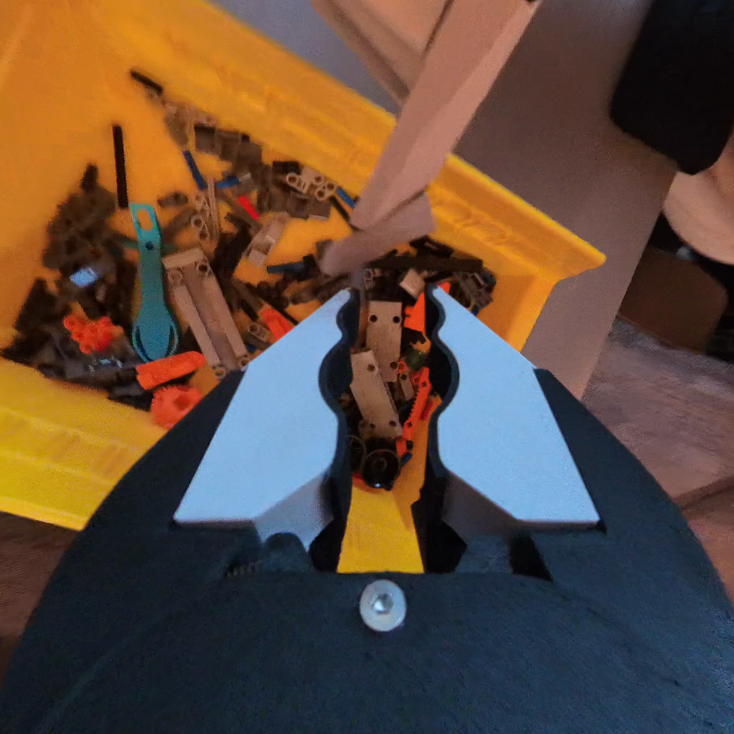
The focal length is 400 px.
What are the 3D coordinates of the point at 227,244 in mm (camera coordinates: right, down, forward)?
(-86, -78, 249)

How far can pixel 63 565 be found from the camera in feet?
0.21

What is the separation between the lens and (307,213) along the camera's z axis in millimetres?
252

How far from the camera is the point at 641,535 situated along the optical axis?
0.06 m

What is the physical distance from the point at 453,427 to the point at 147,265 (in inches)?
8.96

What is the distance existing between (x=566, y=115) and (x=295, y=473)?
0.33 m

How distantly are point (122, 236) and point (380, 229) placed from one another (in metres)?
0.19

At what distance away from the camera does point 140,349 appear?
0.837ft

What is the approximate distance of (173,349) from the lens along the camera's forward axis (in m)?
0.26

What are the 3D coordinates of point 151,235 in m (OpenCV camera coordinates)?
(-0.123, -0.078, 0.232)

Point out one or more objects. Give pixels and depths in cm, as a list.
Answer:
- yellow bin [48, 68]: 17.3 cm

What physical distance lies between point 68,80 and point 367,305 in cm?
19.2

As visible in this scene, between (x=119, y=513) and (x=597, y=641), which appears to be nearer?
(x=597, y=641)

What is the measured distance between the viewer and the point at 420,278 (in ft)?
0.90

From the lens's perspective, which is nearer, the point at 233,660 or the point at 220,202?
the point at 233,660

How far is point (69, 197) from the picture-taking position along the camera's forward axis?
22.7 centimetres

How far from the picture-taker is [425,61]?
0.08 meters
